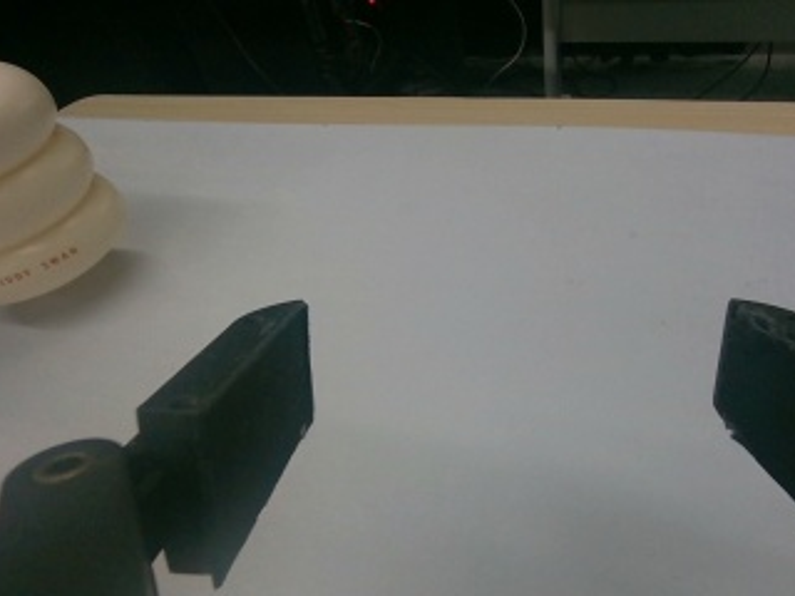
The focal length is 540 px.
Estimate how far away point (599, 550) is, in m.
0.185
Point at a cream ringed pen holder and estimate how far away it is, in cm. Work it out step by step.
Position in the image: (31, 214)
Endpoints: (31, 75), (31, 296)
Span in pixels = 296 - 75 = 221 px
Actual span ≈ 10.8 cm
Depth = focal length × actual span / span in pixels = 540 × 10.8 / 221 = 26.4 cm
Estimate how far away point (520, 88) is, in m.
1.767
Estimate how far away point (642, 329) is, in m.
0.252
